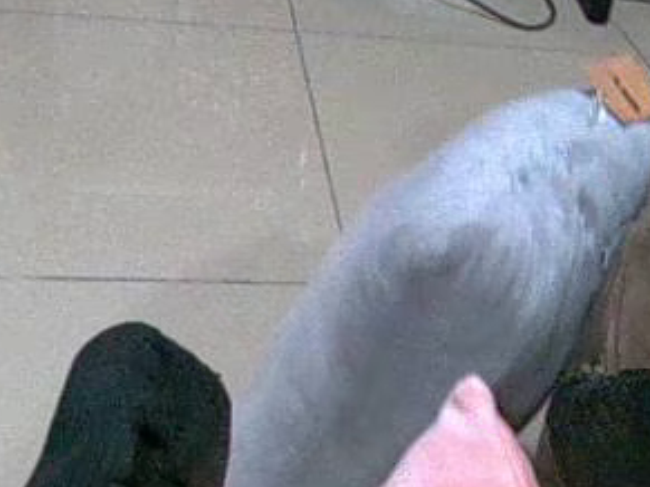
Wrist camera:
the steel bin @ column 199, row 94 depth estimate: Not visible.
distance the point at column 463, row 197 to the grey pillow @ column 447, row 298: 5.0 cm.
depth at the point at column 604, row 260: 49.1 cm.
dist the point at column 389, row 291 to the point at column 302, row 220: 62.6 cm.
